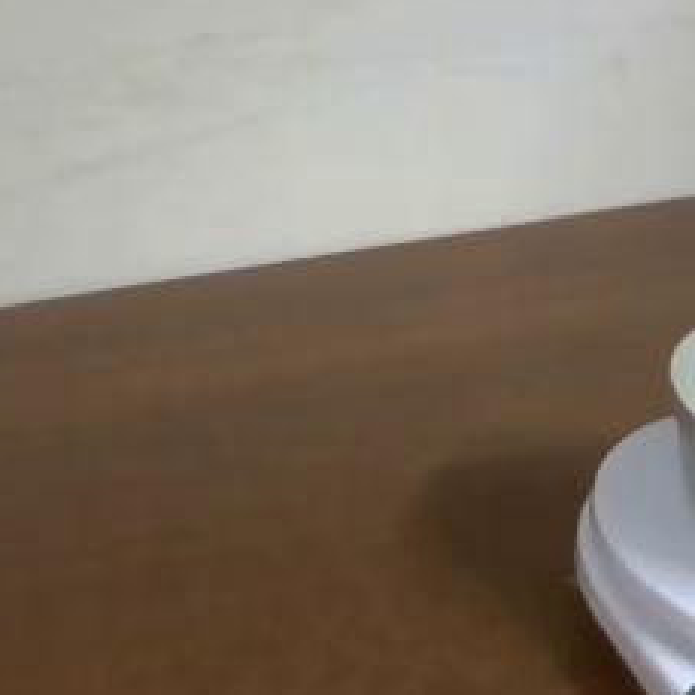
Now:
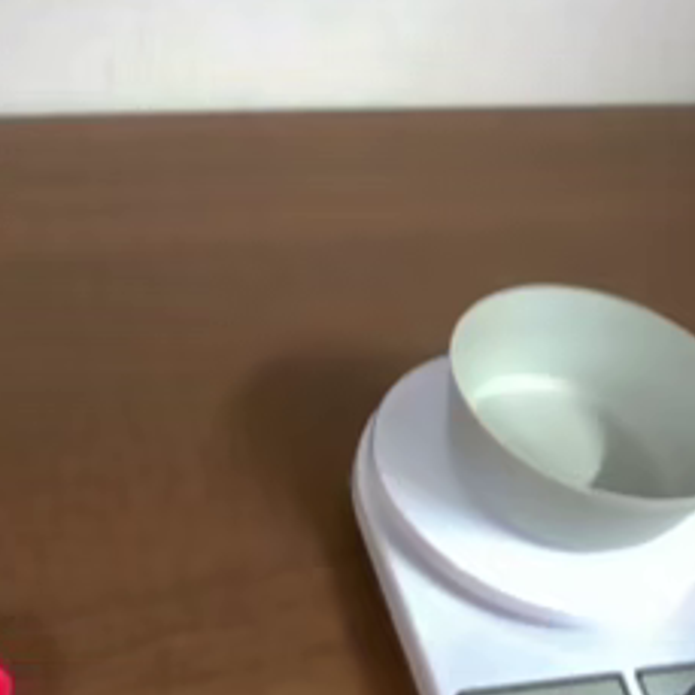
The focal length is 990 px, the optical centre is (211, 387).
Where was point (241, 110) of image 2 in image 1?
[366, 249]
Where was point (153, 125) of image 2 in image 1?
[277, 275]
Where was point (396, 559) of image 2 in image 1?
[661, 654]
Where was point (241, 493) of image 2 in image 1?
[441, 611]
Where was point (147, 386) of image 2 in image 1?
[308, 512]
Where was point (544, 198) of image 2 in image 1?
out of view
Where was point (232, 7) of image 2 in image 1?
[340, 143]
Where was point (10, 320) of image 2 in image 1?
[147, 465]
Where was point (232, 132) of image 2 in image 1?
[360, 267]
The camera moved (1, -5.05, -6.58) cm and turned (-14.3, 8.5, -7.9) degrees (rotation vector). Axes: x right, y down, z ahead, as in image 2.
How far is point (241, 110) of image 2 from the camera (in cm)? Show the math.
In image 1: (366, 249)
Lens distortion: small
Corrected for the turn = (366, 249) rotated by (14.3, -8.5, 7.9) degrees = (259, 1)
Parallax in y = 1 − 110 = -109 px
Pixels from centre = 1 − 387 = -386 px
Depth = (focal length × move down − pixels from centre × move ahead) ÷ parallax = (990 × (-5.05) − (-386) × (-6.58)) ÷ (-109) = (-4999.5 − 2539.88) ÷ (-109) = -7539.38 ÷ (-109) = 69.2 cm
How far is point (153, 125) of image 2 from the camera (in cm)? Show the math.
In image 1: (277, 275)
Lens distortion: small
Corrected for the turn = (277, 275) rotated by (14.3, -8.5, 7.9) degrees = (163, 13)
Parallax in y = 13 − 125 = -112 px
Pixels from centre = 13 − 387 = -374 px
Depth = (focal length × move down − pixels from centre × move ahead) ÷ parallax = (990 × (-5.05) − (-374) × (-6.58)) ÷ (-112) = (-4999.5 − 2460.92) ÷ (-112) = -7460.42 ÷ (-112) = 66.6 cm
